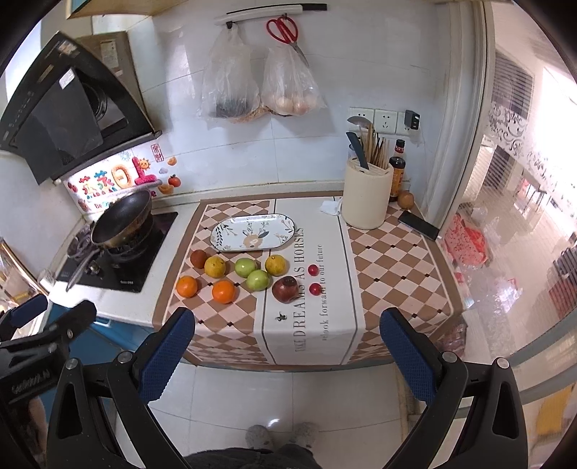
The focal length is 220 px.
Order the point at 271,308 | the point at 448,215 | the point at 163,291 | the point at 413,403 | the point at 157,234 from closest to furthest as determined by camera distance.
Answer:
the point at 271,308
the point at 163,291
the point at 448,215
the point at 157,234
the point at 413,403

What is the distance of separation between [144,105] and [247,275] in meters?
0.733

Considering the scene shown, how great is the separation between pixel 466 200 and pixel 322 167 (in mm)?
660

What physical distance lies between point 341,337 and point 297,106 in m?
0.634

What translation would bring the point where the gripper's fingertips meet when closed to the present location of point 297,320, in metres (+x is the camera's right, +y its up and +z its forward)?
(0.024, -0.147, 0.390)

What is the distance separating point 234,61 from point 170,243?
654 millimetres

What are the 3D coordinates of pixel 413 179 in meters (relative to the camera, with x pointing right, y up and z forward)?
(0.541, 0.278, 0.810)

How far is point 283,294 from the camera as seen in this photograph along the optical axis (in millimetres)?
528

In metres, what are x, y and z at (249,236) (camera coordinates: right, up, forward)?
(-0.121, 0.027, 0.723)

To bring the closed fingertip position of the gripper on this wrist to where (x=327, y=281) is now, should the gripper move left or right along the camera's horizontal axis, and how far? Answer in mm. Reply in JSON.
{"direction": "right", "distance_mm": 109}

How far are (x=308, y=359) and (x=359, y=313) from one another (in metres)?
0.257

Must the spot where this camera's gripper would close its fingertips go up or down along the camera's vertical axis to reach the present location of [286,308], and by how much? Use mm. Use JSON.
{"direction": "down", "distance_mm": 125}

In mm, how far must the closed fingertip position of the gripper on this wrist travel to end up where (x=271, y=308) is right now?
441

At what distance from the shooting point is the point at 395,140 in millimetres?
691

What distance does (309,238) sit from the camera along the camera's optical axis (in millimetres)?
703

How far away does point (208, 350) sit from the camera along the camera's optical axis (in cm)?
60.7

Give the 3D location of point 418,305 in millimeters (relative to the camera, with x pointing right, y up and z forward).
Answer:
(349, -160, 503)

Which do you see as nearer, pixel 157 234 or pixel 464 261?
pixel 464 261

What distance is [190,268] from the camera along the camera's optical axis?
0.659m

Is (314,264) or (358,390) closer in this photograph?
(314,264)

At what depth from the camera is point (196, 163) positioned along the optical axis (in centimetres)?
79.0

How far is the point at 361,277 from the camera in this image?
0.587 metres

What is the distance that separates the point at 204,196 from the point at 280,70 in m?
0.604

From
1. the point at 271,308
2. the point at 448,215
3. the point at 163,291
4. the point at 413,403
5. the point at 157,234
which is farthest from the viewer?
the point at 413,403

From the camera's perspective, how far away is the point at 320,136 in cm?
71.3

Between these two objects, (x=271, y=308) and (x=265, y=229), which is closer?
(x=271, y=308)

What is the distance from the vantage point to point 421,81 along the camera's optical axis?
0.502 metres
